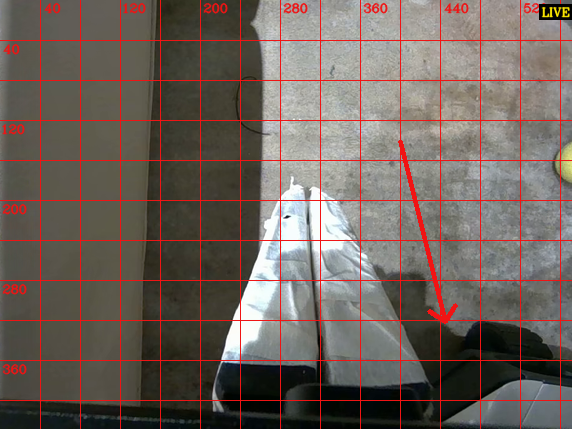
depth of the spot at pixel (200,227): 59 centimeters.
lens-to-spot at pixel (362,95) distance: 60 centimeters.
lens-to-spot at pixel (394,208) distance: 60 centimeters.
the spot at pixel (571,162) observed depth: 56 centimeters.
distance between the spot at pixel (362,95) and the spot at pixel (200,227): 32 centimeters.
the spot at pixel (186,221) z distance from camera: 59 centimeters.
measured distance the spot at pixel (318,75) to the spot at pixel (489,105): 27 centimeters.
